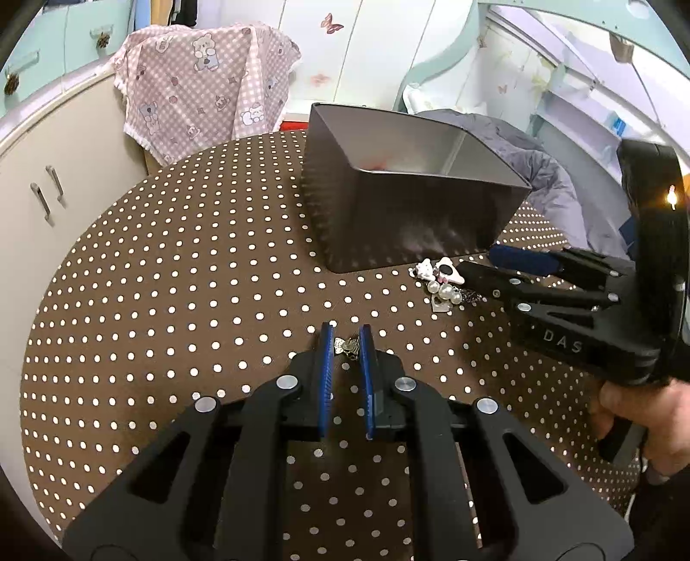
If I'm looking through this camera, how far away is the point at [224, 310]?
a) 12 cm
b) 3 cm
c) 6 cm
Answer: a
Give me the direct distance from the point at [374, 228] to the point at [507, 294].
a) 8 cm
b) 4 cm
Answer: a
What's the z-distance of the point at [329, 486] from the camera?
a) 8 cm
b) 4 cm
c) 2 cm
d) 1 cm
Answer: a
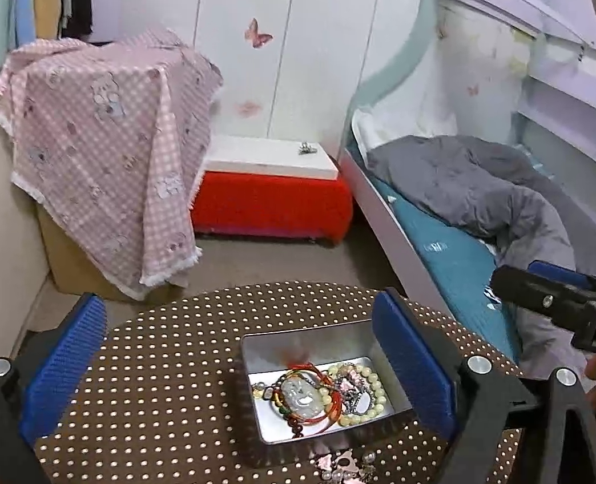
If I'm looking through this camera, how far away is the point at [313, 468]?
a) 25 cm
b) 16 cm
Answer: a
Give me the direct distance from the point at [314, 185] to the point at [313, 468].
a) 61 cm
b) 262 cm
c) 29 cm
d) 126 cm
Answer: d
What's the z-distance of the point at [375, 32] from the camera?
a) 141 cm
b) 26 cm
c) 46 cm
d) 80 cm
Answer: a
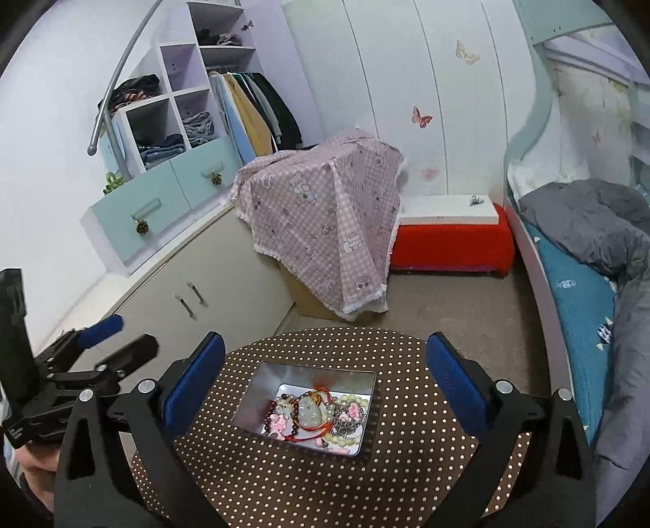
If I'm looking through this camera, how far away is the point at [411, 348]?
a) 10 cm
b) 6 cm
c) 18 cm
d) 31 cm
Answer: d
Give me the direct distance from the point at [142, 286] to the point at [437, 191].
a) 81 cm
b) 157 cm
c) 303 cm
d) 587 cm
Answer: b
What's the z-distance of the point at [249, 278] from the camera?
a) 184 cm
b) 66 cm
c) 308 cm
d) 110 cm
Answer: d
